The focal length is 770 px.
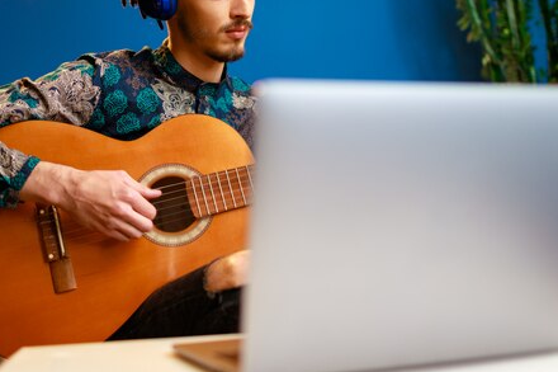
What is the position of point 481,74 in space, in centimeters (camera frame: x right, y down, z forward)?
(82, -45, 317)

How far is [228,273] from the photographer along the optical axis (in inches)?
48.4

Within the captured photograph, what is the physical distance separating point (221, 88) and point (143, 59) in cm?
20

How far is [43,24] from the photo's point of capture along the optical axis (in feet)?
8.63

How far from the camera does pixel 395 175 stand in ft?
1.74

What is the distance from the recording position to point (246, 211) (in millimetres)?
1452

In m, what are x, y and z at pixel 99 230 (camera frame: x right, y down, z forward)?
(-0.32, 0.08, 1.37)

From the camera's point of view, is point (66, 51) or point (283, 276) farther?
point (66, 51)

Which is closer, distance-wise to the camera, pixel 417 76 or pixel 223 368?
pixel 223 368

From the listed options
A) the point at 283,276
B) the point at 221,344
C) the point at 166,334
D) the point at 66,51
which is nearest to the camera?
the point at 283,276

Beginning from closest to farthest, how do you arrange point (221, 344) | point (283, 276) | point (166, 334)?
point (283, 276), point (221, 344), point (166, 334)

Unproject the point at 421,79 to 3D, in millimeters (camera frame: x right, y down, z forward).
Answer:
(562, -421, 3066)

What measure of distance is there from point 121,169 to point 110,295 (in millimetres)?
242

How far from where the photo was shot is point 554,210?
23.9 inches

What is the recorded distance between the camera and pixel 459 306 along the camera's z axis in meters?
0.59

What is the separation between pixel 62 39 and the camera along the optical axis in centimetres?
264

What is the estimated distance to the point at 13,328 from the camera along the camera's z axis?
135 centimetres

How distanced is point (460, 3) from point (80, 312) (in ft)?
6.99

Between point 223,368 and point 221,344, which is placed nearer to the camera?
point 223,368

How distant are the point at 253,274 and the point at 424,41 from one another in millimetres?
2755

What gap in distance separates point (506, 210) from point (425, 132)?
0.10 m

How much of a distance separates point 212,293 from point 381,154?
2.61 feet

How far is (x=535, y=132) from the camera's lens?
0.58 meters
